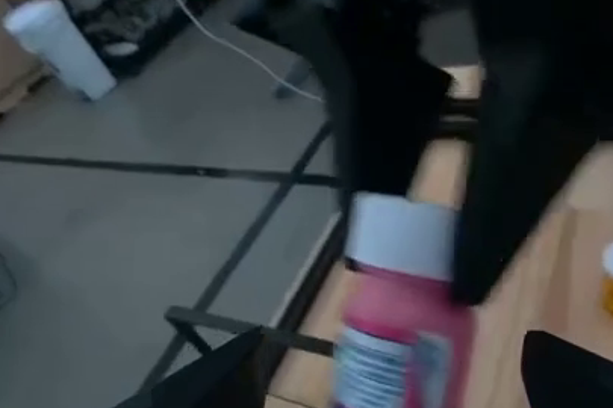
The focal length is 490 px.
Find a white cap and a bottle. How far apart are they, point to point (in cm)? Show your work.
White cap: at (403, 230), depth ≈ 11.7 cm
Bottle: at (403, 355), depth ≈ 12.0 cm
Gap in the image plane ≈ 3.0 cm
Depth gap = 12.0 − 11.7 = 0.3 cm
Distance = √(gap in the image plane² + depth gap²) = √(3.0² + 0.3²) = 3.0 cm
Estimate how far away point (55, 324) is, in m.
2.082
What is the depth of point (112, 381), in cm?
177.8
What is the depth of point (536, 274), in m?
0.515
